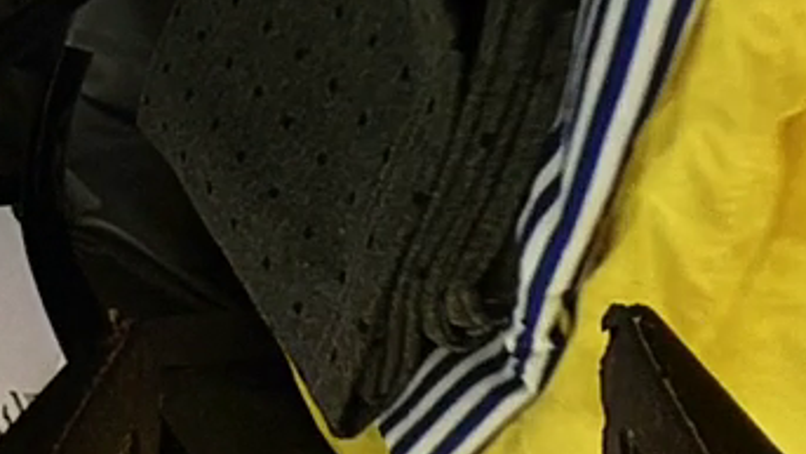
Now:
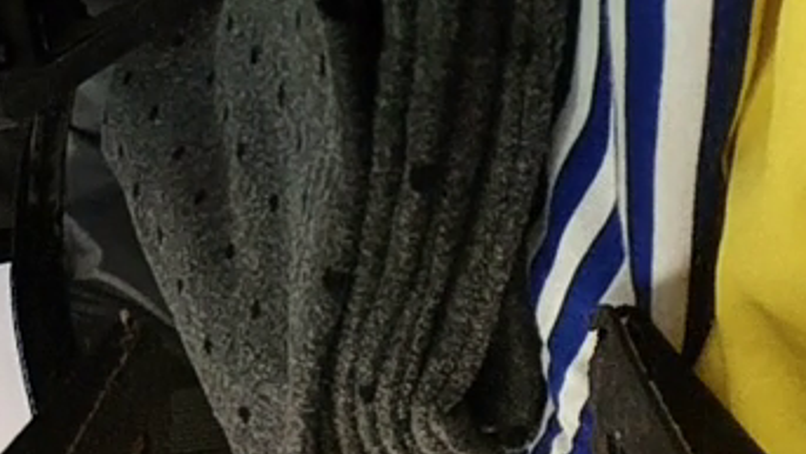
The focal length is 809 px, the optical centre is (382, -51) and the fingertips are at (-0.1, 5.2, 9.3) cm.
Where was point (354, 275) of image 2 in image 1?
[431, 196]
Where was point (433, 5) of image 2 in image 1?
[513, 51]
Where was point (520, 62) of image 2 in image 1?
[544, 84]
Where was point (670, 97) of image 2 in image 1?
[619, 114]
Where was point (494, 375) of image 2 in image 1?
[495, 267]
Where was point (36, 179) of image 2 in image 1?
[47, 141]
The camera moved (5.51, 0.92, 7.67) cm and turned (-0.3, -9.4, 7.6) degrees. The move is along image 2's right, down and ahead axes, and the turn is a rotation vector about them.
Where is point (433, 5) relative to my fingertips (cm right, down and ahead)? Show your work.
Match in image 1: (513, 51)
Lens distortion: small
With the camera's turn undone = (513, 51) rotated by (0.3, 9.4, -7.6) degrees = (667, 23)
Disparity in x = 667 - 433 = 234 px
Pixels from centre = 667 - 382 = 285 px
Depth = (focal length * move right - pixels from centre * move ahead) / disparity = (809 * 5.51 - 285 * 7.67) / 234 = (4457.59 - 2185.95) / 234 = 2271.64 / 234 = 9.7 cm
Right of the camera = (x - centre x) * depth / focal length = (433 - 382) * 9.7 / 809 = 0.6 cm
Down from the camera = (y - centre y) * depth / focal length = (5 - (-51)) * 9.7 / 809 = 0.7 cm
From the fingertips = (right, down, depth) - fingertips = (0.6, 0.7, 9.7) - (-0.1, 5.2, 9.3) = (0.7, -4.5, 0.4) cm
Would the fingertips close on that exact spot? no
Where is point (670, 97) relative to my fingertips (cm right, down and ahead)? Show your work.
Match in image 1: (619, 114)
Lens distortion: too large to triangulate
Depth ≈ 7.5 cm
Right of the camera = (x - centre x) * depth / focal length = (670 - 382) * 7.5 / 809 = 2.7 cm
Down from the camera = (y - centre y) * depth / focal length = (97 - (-51)) * 7.5 / 809 = 1.4 cm
From the fingertips = (right, down, depth) - fingertips = (2.7, 1.4, 7.5) - (-0.1, 5.2, 9.3) = (2.8, -3.8, -1.8) cm
Would the fingertips close on that exact spot? no
